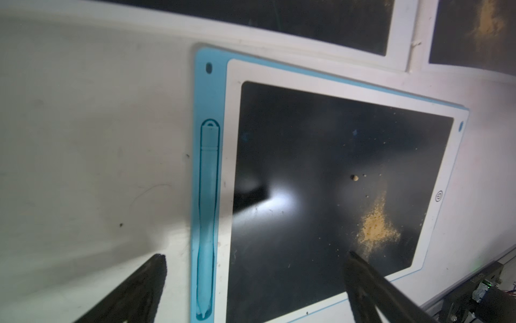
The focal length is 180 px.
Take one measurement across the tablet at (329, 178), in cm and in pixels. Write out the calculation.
Actual size: about 19.8 cm
Edges: (326, 307), (332, 75)
Apparent size = sqrt((332 - 326)^2 + (307 - 75)^2) = 232 px
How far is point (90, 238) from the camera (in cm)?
9.2
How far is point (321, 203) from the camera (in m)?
0.14
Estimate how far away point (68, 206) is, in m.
0.09
